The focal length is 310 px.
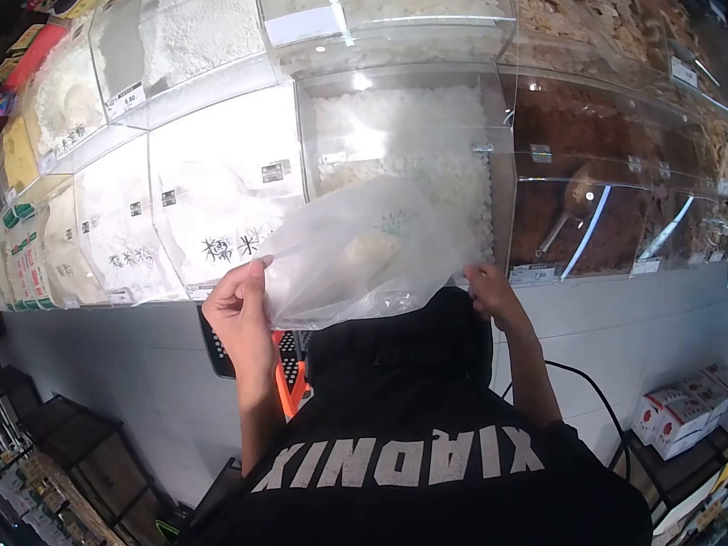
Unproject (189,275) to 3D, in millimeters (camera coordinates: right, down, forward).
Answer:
(-388, 4, 610)

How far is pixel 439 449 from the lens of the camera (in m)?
0.227

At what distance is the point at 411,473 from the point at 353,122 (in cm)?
55.7

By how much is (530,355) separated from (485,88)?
0.484m

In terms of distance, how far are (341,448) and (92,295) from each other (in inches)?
37.07

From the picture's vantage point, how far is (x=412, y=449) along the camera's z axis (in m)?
0.235

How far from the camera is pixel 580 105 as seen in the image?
410 millimetres

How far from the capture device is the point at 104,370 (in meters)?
1.800

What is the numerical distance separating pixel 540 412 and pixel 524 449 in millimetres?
176

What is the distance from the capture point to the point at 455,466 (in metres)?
0.204

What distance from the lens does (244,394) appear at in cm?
30.1

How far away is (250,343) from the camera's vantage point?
0.923ft

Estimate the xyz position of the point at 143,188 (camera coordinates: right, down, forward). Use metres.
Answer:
(-0.472, -0.189, 0.524)

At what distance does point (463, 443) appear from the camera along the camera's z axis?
0.229 m

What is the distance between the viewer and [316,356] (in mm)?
487

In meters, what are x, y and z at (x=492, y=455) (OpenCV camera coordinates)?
(0.110, 0.150, 0.208)

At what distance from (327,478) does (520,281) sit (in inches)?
19.39

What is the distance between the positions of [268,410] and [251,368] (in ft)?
0.226
